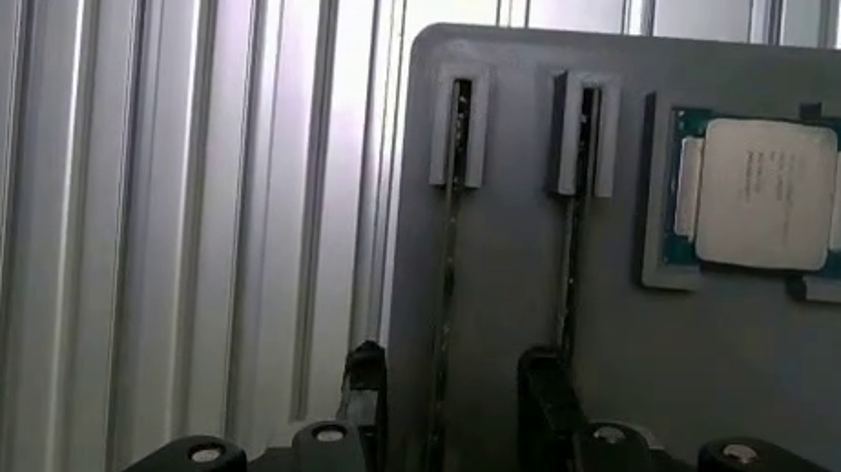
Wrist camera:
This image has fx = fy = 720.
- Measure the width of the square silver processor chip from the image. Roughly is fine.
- 4 centimetres
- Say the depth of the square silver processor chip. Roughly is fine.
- 20 centimetres
